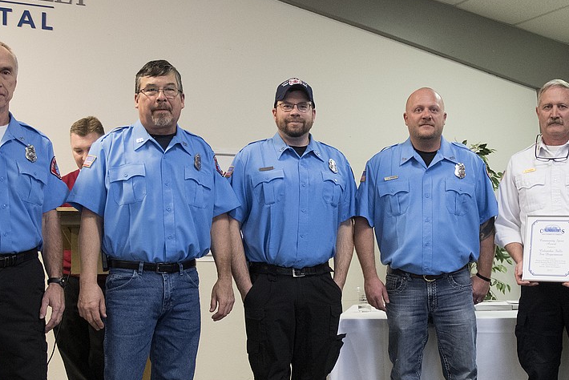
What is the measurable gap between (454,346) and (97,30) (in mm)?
3092

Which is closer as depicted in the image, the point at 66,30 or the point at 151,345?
the point at 151,345

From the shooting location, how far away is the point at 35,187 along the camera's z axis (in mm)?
2546

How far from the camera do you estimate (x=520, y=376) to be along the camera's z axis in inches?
126

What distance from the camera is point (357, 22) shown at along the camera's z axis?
18.0ft

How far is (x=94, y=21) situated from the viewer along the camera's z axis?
15.2 feet

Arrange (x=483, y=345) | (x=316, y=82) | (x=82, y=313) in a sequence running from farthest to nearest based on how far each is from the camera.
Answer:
(x=316, y=82), (x=483, y=345), (x=82, y=313)

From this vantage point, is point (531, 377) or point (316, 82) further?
point (316, 82)

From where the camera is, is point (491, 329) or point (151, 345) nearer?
point (151, 345)

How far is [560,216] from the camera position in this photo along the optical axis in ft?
9.34

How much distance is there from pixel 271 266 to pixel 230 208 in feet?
0.94

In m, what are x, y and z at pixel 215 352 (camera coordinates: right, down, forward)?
(-0.48, 1.12, 4.85)

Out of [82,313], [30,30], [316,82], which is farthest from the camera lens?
[316,82]

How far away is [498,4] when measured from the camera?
5.81 m

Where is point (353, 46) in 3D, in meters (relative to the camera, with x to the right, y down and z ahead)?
(0.54, -1.11, 5.51)

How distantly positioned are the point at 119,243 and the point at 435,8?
13.8 feet

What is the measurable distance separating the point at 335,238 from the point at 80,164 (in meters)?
1.57

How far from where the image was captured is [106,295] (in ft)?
8.53

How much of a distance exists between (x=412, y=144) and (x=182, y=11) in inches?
95.5

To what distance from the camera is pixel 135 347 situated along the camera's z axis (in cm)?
252

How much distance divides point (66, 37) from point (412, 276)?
112 inches

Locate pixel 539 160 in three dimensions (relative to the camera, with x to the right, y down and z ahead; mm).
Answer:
(1133, -131, 3041)

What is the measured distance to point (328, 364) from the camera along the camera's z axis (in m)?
2.82
